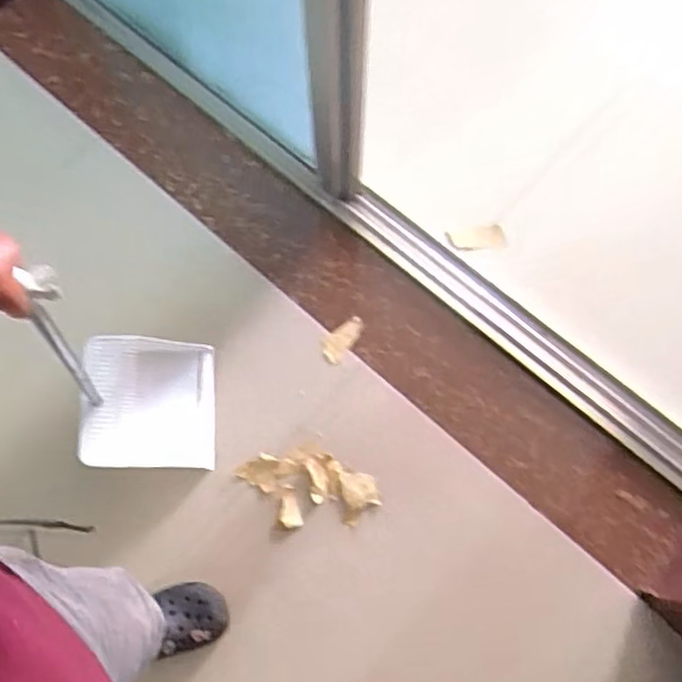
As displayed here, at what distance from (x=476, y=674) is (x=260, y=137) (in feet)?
3.675

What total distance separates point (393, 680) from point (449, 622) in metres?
0.144

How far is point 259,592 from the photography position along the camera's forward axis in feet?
3.918

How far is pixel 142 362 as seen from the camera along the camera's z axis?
3.924 feet

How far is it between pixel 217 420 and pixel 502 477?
0.533 metres

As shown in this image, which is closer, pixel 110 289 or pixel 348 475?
pixel 348 475

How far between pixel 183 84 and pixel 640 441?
118.0cm

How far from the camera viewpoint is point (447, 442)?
1.232 metres

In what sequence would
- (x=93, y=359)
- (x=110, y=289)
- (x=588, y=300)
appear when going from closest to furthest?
(x=93, y=359) < (x=588, y=300) < (x=110, y=289)

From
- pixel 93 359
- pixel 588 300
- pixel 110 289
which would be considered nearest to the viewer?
pixel 93 359

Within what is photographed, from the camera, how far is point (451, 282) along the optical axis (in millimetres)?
1303

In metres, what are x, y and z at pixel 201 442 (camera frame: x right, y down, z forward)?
(-0.253, 0.185, 1.206)

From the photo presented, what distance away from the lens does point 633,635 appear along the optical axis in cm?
110.2

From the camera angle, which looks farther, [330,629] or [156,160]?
[156,160]

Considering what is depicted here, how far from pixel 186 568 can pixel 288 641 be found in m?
0.229

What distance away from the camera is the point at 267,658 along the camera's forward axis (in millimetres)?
1193

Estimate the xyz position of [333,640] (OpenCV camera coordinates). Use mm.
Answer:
(-13, 540, 1202)

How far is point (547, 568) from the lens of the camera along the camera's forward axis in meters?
1.161

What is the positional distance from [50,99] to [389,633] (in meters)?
1.303

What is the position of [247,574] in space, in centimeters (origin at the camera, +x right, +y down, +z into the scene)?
(-16.6, 41.6, 118.9)

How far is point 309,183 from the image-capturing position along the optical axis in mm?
1380

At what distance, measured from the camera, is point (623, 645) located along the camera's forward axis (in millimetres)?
1104

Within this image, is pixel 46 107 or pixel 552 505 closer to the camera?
pixel 552 505
